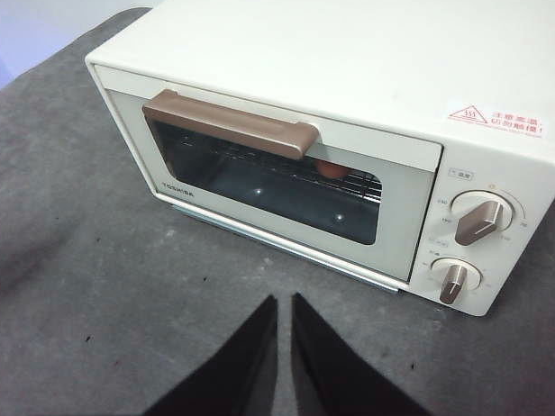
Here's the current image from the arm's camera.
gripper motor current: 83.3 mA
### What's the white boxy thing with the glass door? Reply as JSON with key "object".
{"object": "toaster oven"}

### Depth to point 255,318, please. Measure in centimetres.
About 10.4 cm.

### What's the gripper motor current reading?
83.3 mA

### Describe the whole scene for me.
A white toaster oven with a brown handle and two control knobs sits on a dark grey surface. Its door is closed, and a reddish-brown rounded object shows through the glass. A blurry dark shape, likely part of the gripper, is at the bottom of the frame.

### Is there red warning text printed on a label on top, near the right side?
Yes, there's a label with red text and a warning triangle there.

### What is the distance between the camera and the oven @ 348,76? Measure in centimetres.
About 28.2 cm.

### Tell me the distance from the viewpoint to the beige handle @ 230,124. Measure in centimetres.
About 28.2 cm.

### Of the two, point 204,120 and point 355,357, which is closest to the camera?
Point 355,357.

